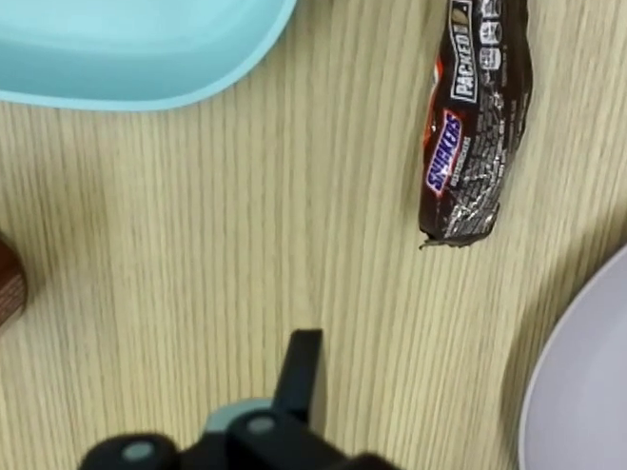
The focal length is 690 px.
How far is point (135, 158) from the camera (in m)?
0.285
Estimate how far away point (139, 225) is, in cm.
29.7
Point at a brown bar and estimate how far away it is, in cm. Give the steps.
Location: (485, 102)
Edge pixels: (432, 85), (530, 101)
Size in the image = √((530 - 432)² + (101 - 85)²) = 99 px
True size ≈ 3.7 cm
Depth = focal length · true size / size in the image = 690 · 3.7 / 99 = 25.8 cm
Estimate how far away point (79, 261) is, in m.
0.304
